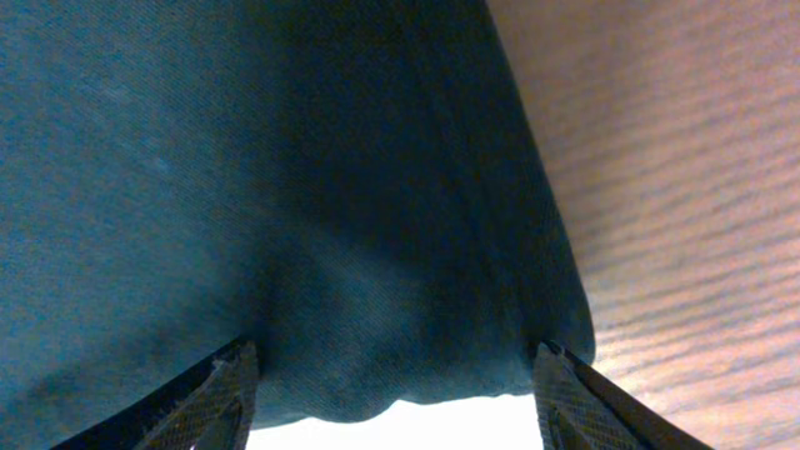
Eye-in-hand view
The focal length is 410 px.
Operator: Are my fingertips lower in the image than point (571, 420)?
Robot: no
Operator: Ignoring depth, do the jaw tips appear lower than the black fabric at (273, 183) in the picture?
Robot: yes
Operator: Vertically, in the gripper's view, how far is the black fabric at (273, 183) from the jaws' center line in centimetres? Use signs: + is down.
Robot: -4.0
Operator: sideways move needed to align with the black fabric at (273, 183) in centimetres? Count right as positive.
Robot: -2.9
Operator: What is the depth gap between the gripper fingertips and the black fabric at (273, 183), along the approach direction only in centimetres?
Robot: 2.0
